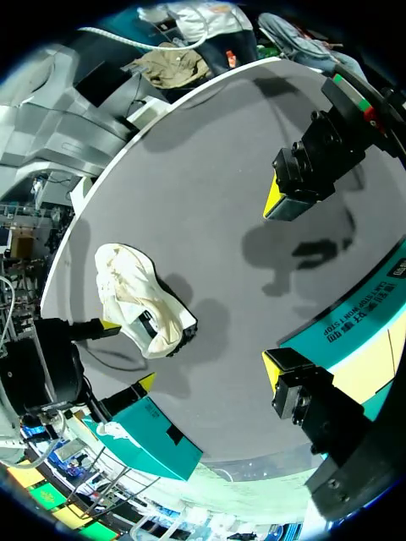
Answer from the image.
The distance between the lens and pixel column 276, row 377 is 76 mm.
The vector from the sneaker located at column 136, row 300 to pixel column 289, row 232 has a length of 287 mm.
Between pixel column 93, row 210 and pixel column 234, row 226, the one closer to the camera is pixel column 234, row 226.
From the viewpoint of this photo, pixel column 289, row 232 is 274 mm away.
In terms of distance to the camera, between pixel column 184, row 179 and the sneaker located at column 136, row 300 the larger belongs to pixel column 184, row 179.
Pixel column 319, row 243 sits 256 mm from the camera.
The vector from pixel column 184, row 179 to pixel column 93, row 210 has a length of 320 mm.
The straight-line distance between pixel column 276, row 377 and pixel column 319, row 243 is 265 mm.
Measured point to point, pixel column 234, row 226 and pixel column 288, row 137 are 232 mm apart.
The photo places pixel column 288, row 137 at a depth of 249 mm.
